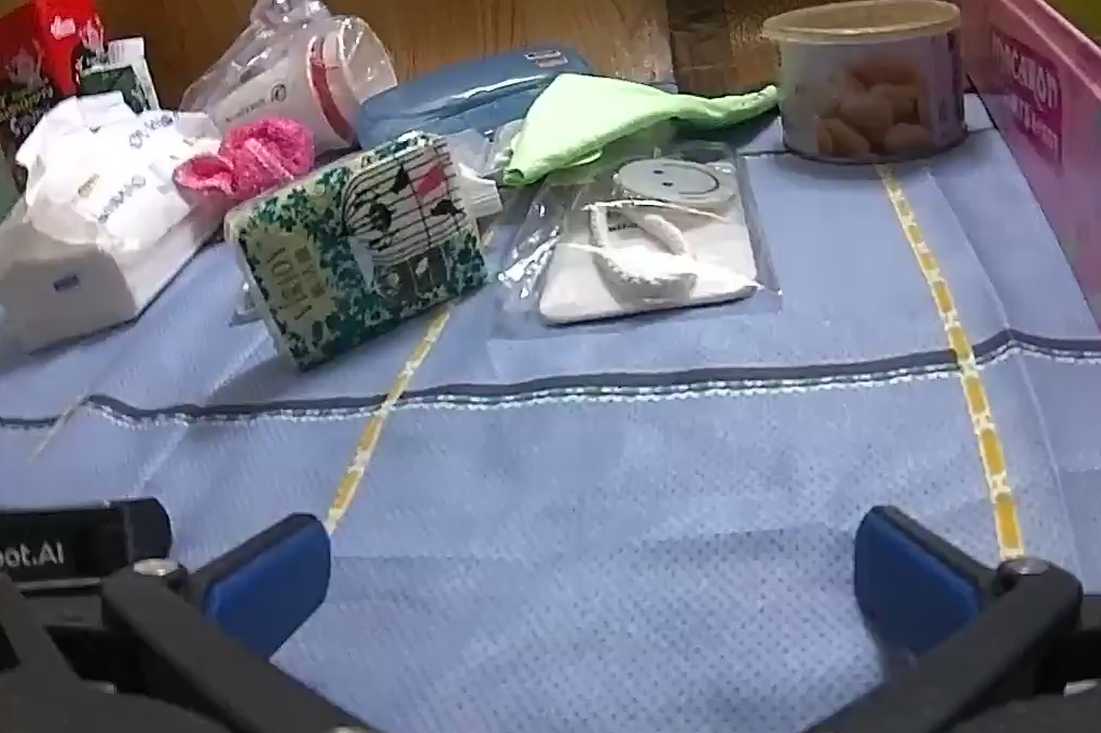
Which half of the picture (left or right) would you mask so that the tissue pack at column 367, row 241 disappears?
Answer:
left
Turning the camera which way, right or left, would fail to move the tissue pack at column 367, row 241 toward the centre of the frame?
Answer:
right
